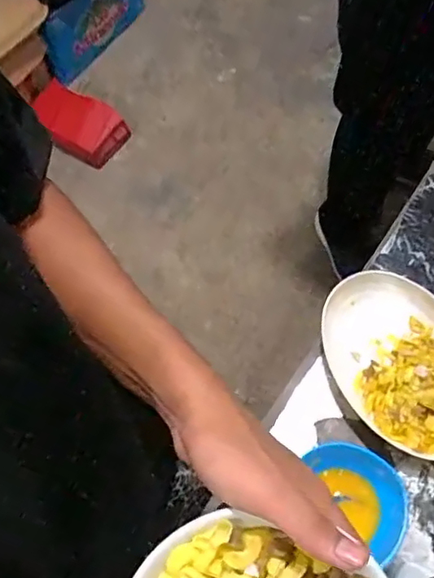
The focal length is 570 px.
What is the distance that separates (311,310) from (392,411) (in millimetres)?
962

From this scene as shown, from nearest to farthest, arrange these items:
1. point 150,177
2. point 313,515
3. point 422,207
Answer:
1. point 313,515
2. point 422,207
3. point 150,177

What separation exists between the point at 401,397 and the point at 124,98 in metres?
1.700

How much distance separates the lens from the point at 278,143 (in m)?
1.941

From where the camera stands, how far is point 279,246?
1722mm

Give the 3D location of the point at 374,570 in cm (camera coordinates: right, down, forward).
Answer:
(8.6, 15.4, 28.9)

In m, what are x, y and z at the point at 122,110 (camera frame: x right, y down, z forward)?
(-0.301, -0.585, 2.024)

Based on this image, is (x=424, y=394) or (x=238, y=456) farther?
(x=424, y=394)

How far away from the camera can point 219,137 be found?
6.600 ft

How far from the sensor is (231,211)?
6.000ft

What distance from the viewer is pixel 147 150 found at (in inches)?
78.87

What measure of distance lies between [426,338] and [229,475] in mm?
443

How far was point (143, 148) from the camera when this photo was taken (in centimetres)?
201.0

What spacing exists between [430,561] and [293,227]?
128.9 centimetres

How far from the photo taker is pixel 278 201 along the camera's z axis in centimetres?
181.6

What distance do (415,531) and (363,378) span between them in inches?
7.11

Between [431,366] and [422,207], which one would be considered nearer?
[431,366]

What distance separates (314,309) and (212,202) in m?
0.519

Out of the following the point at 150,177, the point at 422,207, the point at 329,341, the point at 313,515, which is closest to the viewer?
the point at 313,515

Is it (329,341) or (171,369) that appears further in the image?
(329,341)

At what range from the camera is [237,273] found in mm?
1680

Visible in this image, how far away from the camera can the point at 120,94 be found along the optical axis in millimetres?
2032

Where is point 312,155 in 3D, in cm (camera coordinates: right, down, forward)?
(31.8, -43.0, 187.4)
